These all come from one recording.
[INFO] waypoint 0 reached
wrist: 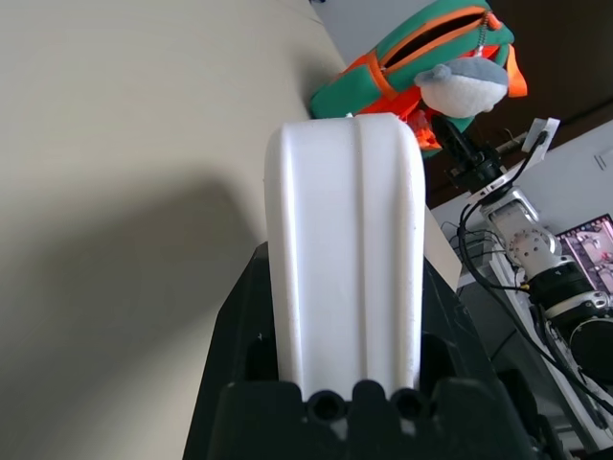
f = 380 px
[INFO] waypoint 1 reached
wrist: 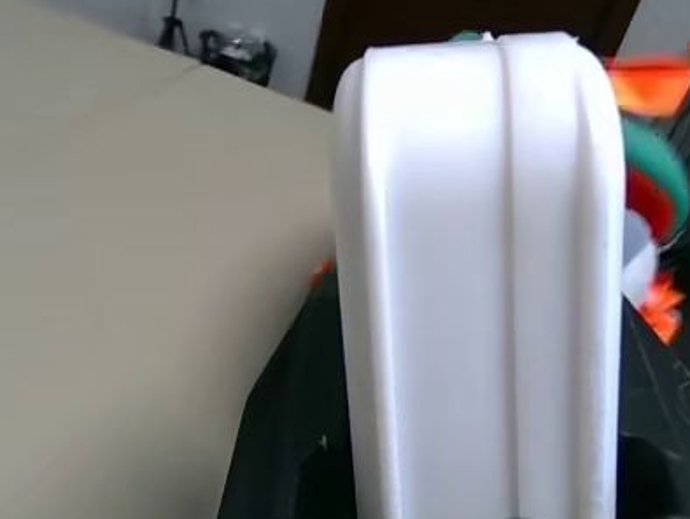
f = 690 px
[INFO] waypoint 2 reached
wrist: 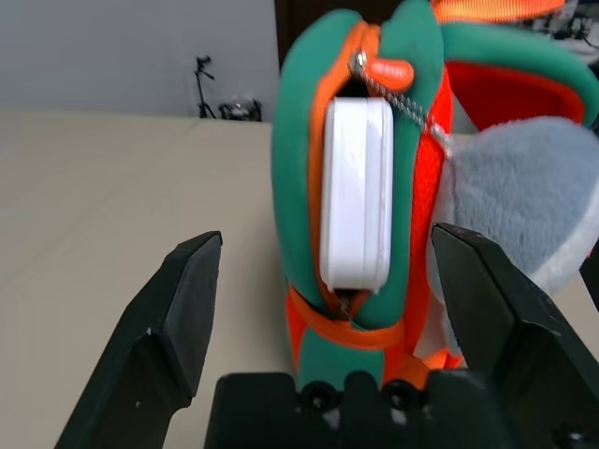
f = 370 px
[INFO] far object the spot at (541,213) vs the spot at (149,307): The spot at (541,213).
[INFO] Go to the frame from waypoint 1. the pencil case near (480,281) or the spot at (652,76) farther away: The spot at (652,76).
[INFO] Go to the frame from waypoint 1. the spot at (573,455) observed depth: 7.3 centimetres.
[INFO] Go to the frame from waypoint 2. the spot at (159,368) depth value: 8.1 centimetres.
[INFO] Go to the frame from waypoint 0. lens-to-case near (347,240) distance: 7.2 centimetres.
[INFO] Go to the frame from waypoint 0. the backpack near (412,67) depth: 45.0 centimetres.
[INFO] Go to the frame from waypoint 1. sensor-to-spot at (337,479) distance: 8.2 centimetres.
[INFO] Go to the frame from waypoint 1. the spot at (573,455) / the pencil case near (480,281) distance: 2.2 centimetres.
